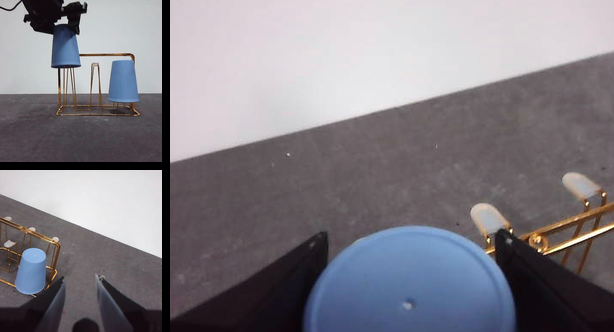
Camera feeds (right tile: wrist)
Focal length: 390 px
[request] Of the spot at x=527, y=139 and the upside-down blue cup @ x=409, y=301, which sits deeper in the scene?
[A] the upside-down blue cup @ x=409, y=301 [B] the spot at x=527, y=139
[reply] B
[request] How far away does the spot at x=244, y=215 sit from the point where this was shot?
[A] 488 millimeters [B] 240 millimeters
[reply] A
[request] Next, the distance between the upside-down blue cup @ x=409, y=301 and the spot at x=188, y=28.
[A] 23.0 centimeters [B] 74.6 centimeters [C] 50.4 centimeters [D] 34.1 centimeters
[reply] C
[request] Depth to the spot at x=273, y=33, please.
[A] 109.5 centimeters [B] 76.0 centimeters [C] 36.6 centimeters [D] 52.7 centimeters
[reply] D
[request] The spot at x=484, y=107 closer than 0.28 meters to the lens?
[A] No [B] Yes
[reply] A
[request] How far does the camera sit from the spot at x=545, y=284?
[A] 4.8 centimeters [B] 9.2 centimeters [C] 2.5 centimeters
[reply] B
